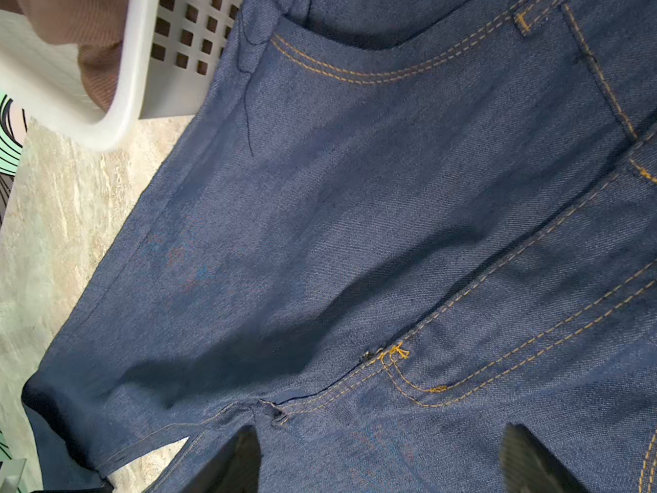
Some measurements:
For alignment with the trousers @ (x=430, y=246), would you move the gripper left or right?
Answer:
Right, as far as I can tell.
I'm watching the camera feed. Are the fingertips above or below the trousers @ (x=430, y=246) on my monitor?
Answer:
The fingertips appear below the trousers @ (x=430, y=246) in the 2D image.
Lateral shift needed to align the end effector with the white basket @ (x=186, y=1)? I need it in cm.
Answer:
My estimate is 9.1 centimeters to the left.
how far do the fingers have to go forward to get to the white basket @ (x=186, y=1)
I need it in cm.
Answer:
Estimated 12.9 centimeters.
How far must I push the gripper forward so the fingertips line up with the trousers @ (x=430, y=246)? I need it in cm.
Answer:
About 11.7 centimeters along the axis.
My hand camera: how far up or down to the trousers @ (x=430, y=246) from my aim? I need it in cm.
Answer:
Approximately 0.6 centimeters up.
